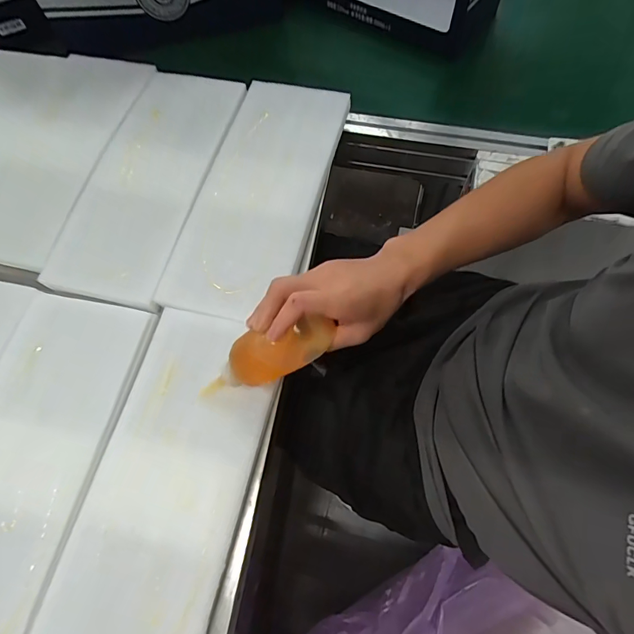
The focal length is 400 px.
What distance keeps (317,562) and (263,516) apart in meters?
0.213

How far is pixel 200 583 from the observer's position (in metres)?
0.379

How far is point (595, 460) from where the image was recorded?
24.3cm

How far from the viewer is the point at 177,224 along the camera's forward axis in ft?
1.744

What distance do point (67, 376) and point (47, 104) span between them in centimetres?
48.6

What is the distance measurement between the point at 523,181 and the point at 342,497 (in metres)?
0.448

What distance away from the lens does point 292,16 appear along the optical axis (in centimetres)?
73.9

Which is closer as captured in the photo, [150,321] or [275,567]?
[150,321]

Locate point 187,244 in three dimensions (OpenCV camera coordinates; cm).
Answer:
(-16.9, -9.5, 52.5)

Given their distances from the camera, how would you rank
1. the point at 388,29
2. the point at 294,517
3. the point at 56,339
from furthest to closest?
the point at 294,517, the point at 388,29, the point at 56,339

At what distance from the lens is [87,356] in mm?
453

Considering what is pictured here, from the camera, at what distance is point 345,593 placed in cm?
101.7

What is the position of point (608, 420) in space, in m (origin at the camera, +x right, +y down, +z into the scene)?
(0.172, 0.061, 0.237)

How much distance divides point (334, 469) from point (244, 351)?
22.5cm

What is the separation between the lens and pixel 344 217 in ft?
4.813

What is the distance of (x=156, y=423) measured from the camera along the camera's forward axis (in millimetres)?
453

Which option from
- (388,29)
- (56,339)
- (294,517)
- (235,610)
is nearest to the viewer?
(235,610)

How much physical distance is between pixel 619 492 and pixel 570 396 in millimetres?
68

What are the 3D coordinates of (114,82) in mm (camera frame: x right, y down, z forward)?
(-330, -381, 652)

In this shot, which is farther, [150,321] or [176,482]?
[150,321]

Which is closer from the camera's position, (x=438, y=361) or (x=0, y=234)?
(x=438, y=361)

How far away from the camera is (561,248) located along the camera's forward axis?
440 millimetres

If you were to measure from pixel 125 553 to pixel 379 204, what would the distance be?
130.1cm
